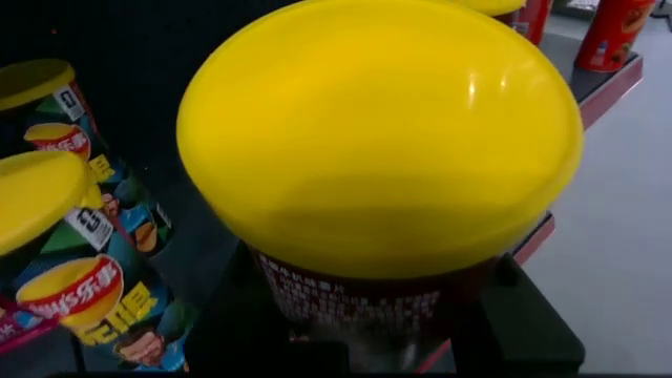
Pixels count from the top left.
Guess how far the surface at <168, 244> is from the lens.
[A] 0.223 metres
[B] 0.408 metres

B

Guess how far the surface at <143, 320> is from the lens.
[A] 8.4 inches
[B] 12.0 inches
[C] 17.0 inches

A

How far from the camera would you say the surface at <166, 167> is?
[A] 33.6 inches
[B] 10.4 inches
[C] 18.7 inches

C

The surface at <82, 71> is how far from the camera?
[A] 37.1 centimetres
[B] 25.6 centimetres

A

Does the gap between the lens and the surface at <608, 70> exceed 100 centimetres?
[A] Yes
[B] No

B

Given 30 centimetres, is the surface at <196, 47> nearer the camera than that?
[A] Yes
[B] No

B

